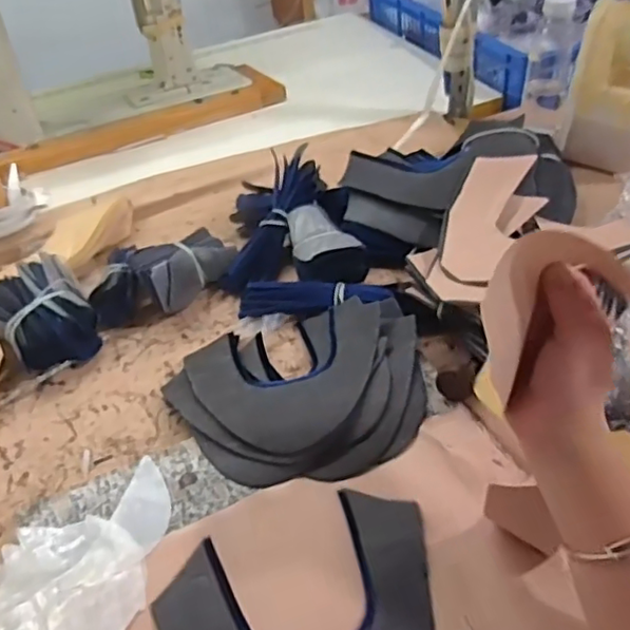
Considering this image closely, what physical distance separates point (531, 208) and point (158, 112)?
0.623 metres

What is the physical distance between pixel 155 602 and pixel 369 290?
0.380 meters

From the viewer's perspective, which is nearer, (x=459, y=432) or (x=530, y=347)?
(x=530, y=347)

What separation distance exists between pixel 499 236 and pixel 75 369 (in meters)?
0.475

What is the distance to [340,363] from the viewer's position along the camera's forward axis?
611mm

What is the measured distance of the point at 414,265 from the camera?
695 millimetres

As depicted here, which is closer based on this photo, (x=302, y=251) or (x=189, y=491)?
(x=189, y=491)

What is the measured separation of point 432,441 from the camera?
0.560 meters

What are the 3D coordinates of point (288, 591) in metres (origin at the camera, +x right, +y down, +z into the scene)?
(-0.019, 0.200, 0.473)

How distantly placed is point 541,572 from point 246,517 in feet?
0.731

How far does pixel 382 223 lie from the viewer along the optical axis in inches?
29.67

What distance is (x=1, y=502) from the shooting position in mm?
570

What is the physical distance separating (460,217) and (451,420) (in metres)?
0.242

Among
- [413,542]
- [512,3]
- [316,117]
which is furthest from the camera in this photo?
[512,3]

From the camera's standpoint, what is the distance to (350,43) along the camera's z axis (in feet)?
4.000

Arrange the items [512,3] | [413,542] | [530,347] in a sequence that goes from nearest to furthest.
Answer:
[530,347] < [413,542] < [512,3]

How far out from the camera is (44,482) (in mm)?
582

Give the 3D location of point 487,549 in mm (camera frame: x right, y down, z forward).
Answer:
(127, 173, 487)

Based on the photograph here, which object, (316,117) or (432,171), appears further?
(316,117)

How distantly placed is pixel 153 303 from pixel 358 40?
2.525 feet

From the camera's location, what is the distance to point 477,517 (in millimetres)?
504

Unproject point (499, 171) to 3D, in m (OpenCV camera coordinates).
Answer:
(0.209, -0.163, 0.723)

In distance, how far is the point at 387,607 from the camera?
0.460 metres
